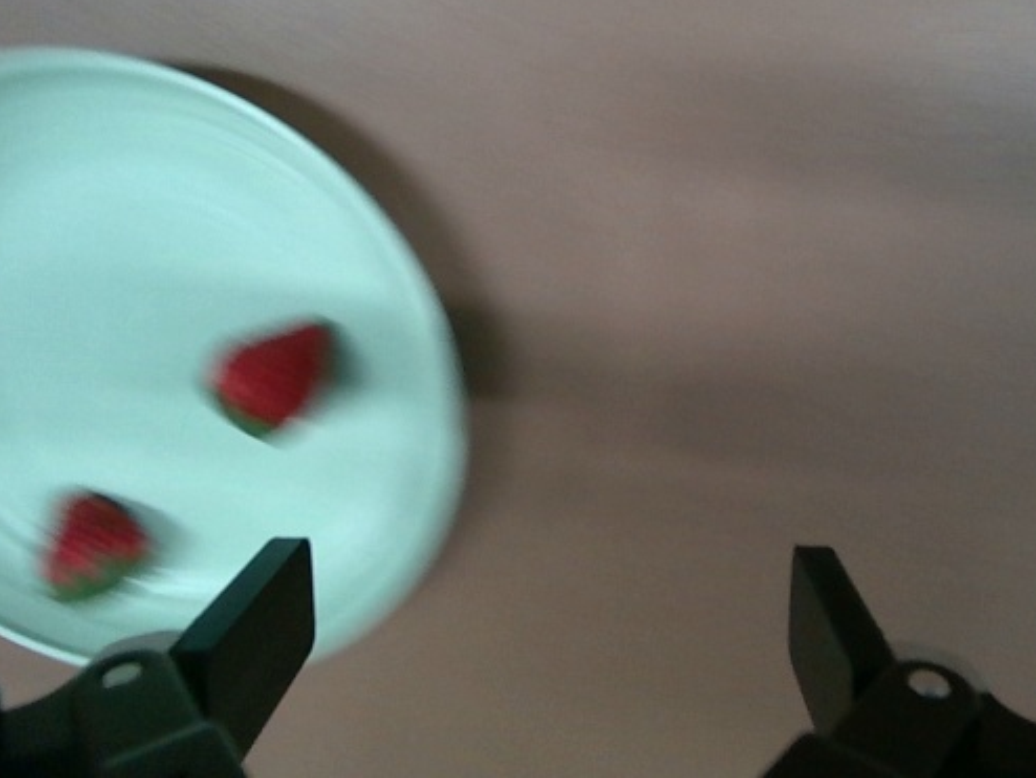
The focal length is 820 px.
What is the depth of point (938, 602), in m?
0.281
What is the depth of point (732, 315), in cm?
25.3
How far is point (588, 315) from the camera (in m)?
0.254
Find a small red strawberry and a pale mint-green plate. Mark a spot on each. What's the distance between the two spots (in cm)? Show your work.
Small red strawberry: pixel (101, 542), depth ≈ 26.5 cm
Pale mint-green plate: pixel (128, 221), depth ≈ 24.6 cm
Gap across the image ≈ 10.6 cm
Depth gap = 26.5 − 24.6 = 1.9 cm
Straight-line distance = √(gap across the image² + depth gap²) = √(10.6² + 1.9²) = 10.8 cm
